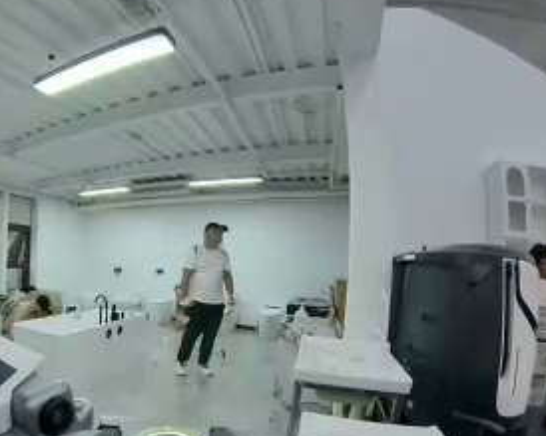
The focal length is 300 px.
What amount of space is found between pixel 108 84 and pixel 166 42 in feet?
4.000

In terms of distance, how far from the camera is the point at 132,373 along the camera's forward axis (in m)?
2.691

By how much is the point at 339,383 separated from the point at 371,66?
205.4 cm

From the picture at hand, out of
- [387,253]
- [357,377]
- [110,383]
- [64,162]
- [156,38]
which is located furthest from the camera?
[64,162]

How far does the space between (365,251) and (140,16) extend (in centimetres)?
215.2

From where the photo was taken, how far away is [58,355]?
1.880 meters

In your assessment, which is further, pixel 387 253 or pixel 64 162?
pixel 64 162

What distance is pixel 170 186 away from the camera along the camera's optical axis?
4785 mm

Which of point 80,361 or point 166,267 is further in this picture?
point 166,267

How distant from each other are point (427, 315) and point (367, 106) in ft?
4.617

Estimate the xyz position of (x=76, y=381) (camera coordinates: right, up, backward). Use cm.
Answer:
(-167.5, -143.4, -200.7)

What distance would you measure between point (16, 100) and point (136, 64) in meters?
1.390

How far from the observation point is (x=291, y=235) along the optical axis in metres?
5.066

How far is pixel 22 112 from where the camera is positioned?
258.4cm

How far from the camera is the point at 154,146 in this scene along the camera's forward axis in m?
4.070

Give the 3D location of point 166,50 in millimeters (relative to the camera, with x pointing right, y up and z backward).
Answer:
(-592, 1081, -1775)

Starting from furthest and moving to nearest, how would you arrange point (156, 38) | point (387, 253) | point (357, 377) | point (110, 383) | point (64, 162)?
1. point (64, 162)
2. point (110, 383)
3. point (387, 253)
4. point (156, 38)
5. point (357, 377)

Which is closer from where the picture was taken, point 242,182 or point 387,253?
point 387,253

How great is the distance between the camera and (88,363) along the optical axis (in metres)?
2.199

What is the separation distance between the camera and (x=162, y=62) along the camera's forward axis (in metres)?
2.400

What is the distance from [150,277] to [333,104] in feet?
12.231

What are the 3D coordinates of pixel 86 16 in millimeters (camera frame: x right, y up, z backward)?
(-1127, 1468, -1698)

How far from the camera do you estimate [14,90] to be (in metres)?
2.177
